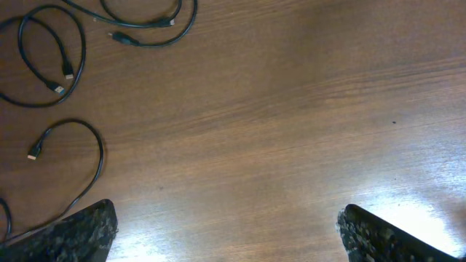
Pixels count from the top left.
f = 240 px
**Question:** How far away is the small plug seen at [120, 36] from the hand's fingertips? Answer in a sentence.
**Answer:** The distance separating the small plug seen at [120, 36] from the fingertips is 43.8 centimeters.

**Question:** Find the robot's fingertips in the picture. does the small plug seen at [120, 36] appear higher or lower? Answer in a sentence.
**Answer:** The small plug seen at [120, 36] is higher in the picture.

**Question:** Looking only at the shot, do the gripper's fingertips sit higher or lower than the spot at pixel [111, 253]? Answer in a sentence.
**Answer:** The gripper's fingertips are higher in the shot.

